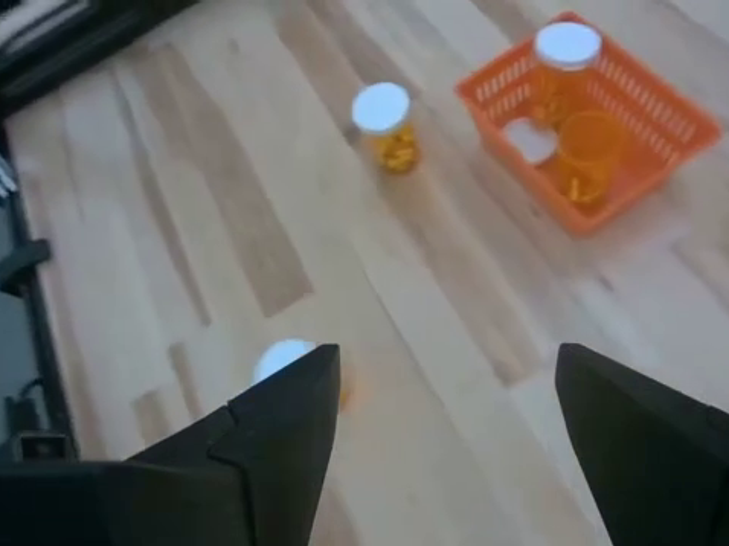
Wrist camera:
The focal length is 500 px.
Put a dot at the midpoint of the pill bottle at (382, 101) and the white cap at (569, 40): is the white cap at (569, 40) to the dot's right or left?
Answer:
right
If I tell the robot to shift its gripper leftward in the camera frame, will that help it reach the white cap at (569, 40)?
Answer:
no
